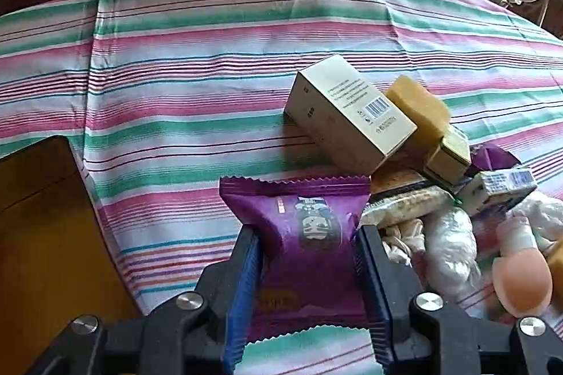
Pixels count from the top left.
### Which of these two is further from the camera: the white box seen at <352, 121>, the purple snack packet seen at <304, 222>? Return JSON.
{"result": "white box"}

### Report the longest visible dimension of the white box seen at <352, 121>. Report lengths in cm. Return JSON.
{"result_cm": 9.7}

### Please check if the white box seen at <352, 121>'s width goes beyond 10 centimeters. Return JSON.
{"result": false}

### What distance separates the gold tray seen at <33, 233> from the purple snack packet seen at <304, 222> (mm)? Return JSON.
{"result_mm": 232}

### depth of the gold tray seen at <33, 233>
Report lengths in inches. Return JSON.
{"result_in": 7.9}

